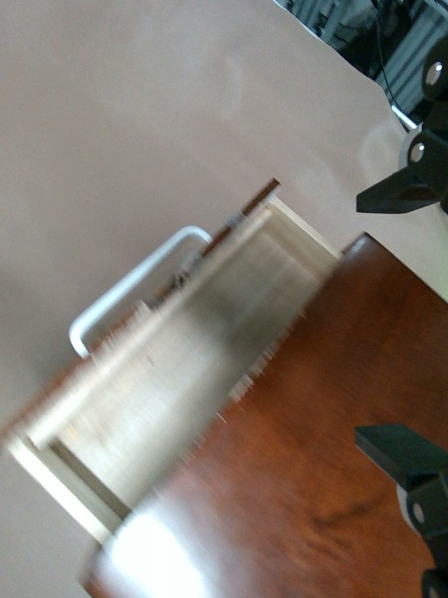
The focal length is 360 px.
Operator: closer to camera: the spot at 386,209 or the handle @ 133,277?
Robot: spot at 386,209
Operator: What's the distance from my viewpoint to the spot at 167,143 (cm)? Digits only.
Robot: 57.7
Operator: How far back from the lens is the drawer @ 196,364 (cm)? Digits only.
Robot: 35.8
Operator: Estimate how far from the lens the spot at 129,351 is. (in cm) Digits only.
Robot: 32.6
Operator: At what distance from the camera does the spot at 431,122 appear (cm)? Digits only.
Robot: 10.2
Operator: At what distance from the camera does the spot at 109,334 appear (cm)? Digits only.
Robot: 28.5
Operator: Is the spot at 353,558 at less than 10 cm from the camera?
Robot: No.
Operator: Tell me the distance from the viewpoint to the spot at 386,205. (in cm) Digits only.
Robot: 13.2
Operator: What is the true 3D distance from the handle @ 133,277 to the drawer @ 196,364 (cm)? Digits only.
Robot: 10.7
